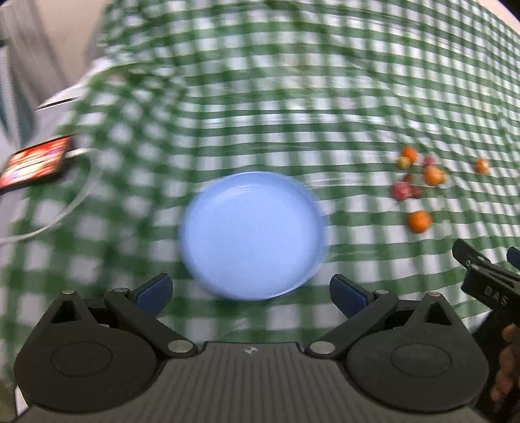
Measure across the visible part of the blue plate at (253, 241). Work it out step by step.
Real size ≈ 19.6 cm
Edges: (180, 236), (325, 236)
Apparent size = 325 - 180 = 145 px
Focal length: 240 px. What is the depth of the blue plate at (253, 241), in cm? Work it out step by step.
Depth = focal length * real size / apparent size = 240 * 19.6 / 145 = 32.4 cm
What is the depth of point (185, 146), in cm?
43.0
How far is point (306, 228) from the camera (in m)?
0.335
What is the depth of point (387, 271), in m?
0.298
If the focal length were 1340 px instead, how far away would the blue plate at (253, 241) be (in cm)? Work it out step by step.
Depth = focal length * real size / apparent size = 1340 * 19.6 / 145 = 181.1 cm
